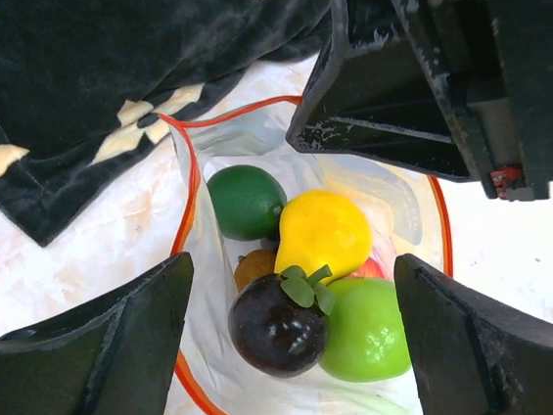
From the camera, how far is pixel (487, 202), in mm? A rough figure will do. 440
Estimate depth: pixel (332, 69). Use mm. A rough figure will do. 104
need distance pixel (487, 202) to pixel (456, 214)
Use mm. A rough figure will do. 45
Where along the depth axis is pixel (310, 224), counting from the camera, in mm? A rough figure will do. 278
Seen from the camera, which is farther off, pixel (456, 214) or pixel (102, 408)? pixel (456, 214)
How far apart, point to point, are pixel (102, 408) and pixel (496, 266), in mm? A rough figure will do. 433
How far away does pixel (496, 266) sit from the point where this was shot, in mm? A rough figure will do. 411
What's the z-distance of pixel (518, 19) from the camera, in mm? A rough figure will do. 55
